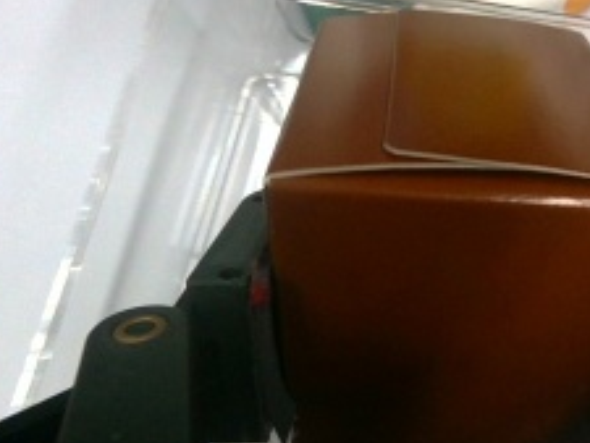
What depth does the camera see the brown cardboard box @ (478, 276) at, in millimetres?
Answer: Approximately 71 mm.
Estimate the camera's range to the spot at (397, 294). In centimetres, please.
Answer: Roughly 7.5 cm from the viewpoint.
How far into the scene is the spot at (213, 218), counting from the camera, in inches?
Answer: Roughly 10.6 in from the viewpoint.
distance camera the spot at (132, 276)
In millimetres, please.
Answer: Maybe 274 mm.
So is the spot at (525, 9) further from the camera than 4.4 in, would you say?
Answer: yes
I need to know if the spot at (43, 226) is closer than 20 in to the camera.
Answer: yes
